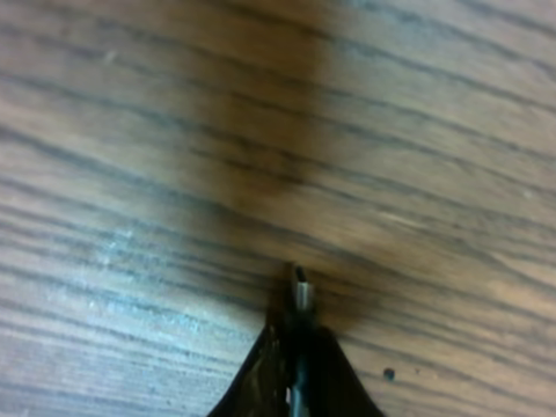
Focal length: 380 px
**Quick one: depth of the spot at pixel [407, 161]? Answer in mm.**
82

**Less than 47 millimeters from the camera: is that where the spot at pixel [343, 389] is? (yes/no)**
no

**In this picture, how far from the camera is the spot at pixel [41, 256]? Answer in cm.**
8.6

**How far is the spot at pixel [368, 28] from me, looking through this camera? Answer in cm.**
7.2

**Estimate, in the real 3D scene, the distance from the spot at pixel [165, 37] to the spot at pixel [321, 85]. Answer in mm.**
31

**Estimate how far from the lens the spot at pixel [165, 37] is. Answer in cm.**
7.1

